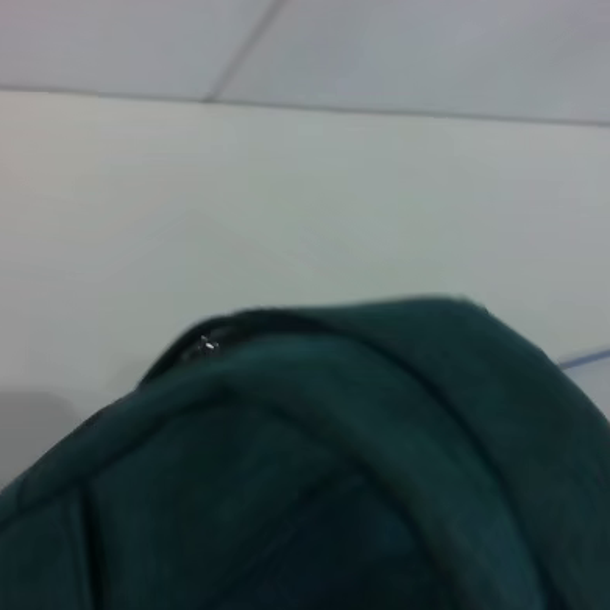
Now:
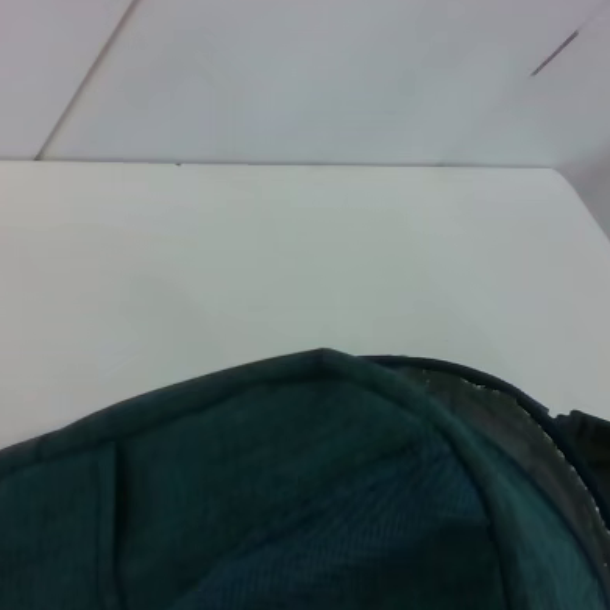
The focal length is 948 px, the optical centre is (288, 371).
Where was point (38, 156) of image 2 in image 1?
[205, 98]
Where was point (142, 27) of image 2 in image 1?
out of view
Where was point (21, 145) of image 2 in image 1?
[188, 88]
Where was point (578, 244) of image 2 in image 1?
out of view
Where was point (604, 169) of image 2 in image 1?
out of view
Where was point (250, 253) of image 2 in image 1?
[406, 206]
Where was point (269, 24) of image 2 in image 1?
out of view
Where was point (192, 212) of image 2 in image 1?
[350, 162]
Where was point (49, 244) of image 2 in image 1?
[212, 186]
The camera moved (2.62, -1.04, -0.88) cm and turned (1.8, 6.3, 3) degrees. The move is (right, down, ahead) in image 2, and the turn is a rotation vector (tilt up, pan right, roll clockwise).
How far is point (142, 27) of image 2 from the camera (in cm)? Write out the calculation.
Same point in image 1: out of view, so can't triangulate
Estimated depth: about 45.0 cm
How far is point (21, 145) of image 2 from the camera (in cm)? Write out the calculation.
Same point in image 1: (188, 88)
Lens distortion: small
Corrected for the turn = (188, 88) rotated by (-1.8, -6.3, -3) degrees = (68, 124)
Shift in x = 68 - 21 = 47 px
Pixels from centre = 68 - 288 = -220 px
Depth = (focal length * move right - pixels from centre * move ahead) / shift = (948 * 2.62 - (-220) * (-0.88)) / 47 = (2483.76 - 193.6) / 47 = 2290.16 / 47 = 48.7 cm
